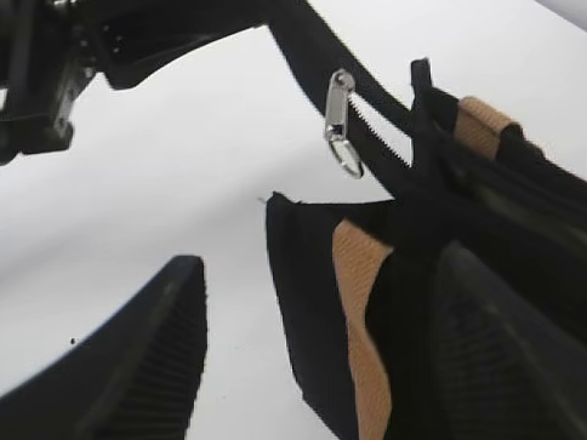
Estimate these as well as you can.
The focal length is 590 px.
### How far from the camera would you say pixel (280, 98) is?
54.5 cm

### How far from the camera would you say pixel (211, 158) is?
52.5 cm

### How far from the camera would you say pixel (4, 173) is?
58.0 cm

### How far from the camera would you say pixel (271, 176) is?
49.7 cm

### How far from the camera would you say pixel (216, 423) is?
39.3 cm

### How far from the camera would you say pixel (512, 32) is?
52.7 cm

